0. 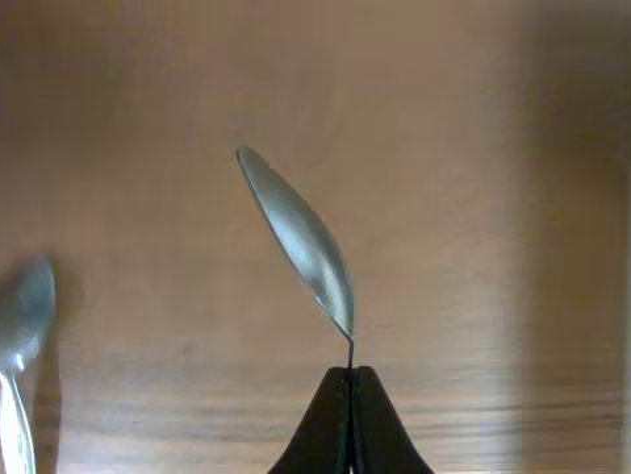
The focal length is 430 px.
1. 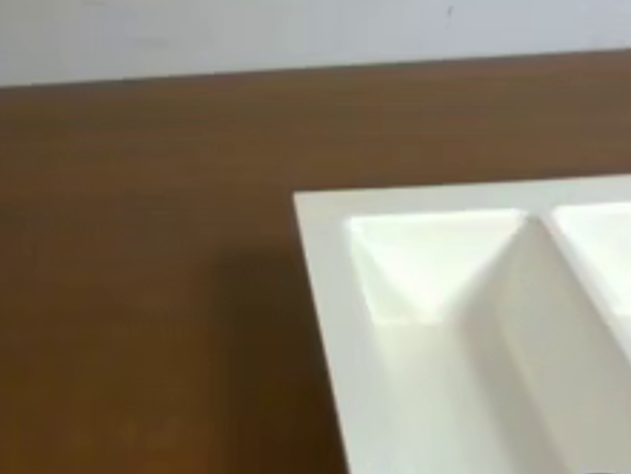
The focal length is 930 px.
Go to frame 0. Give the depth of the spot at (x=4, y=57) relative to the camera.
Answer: around 0.187 m
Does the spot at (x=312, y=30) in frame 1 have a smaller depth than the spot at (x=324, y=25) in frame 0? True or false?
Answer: false
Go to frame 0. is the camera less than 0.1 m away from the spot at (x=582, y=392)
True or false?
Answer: false
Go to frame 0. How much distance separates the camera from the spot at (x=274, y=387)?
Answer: around 0.189 m
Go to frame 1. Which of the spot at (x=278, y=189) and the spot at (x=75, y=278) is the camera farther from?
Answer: the spot at (x=278, y=189)
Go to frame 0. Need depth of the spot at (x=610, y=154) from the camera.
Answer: around 0.179 m
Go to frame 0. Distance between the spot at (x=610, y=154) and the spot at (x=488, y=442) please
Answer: around 0.142 m
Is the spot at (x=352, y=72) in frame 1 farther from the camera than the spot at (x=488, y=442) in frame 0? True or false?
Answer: true
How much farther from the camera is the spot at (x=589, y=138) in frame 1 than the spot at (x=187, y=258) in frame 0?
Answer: 0.347 m
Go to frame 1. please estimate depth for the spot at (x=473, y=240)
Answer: around 0.384 m
